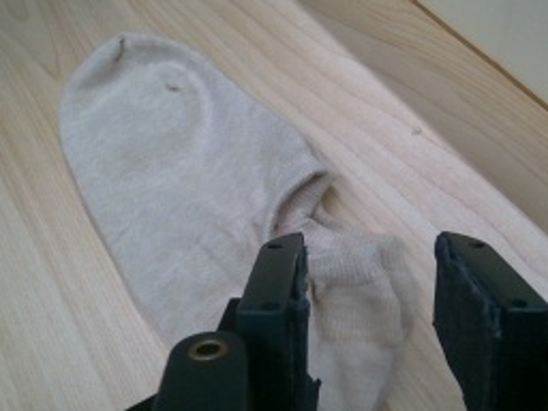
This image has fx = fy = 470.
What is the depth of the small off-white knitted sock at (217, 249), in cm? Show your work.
Real size ~ 8.6 cm
Edges: (143, 316), (317, 160)
Apparent size = sqrt((317 - 143)**2 + (316 - 160)**2) = 234 px
Depth = focal length * real size / apparent size = 470 * 8.6 / 234 = 17.3 cm
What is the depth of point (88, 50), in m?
0.226
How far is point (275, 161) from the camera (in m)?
0.185
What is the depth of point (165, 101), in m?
0.207
